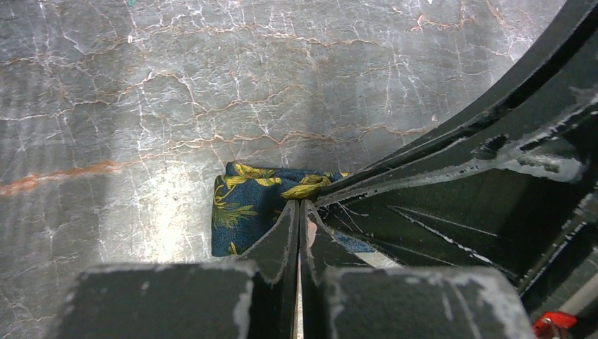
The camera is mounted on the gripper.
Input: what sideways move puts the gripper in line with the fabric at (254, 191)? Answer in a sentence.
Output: Relative to the jaws, the side-to-side position of the fabric at (254, 191) is 0.020m to the left.
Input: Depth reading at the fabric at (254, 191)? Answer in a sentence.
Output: From where the picture was taken, the fabric at (254, 191) is about 0.136m away.
